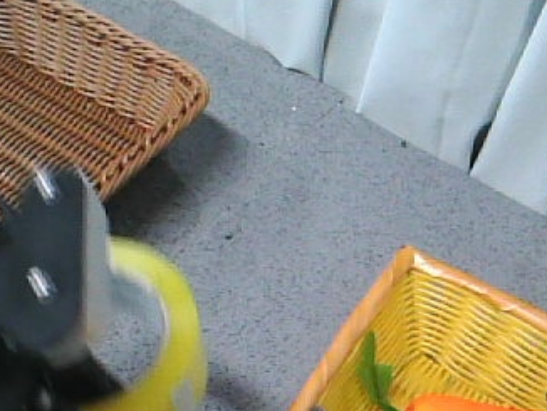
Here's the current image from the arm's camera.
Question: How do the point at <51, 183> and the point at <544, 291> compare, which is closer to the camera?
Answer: The point at <51, 183>

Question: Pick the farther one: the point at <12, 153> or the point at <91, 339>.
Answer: The point at <12, 153>

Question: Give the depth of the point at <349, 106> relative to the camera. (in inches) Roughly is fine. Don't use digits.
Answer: Twenty-nine inches

